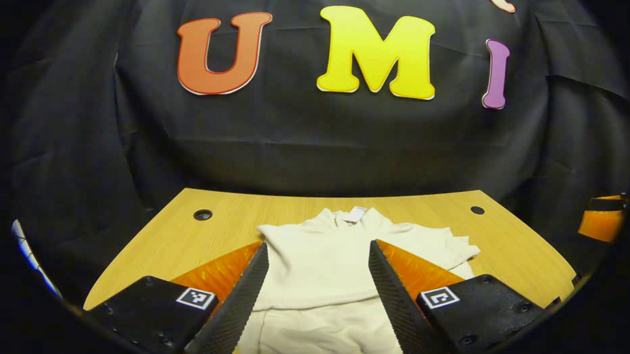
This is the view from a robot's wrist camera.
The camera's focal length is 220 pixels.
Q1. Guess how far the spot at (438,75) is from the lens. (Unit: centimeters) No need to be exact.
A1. approximately 50 centimeters

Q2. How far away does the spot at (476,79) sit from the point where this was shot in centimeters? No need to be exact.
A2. approximately 49 centimeters

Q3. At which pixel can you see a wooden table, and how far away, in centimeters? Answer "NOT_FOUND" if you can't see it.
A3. (176,238), 44 centimeters

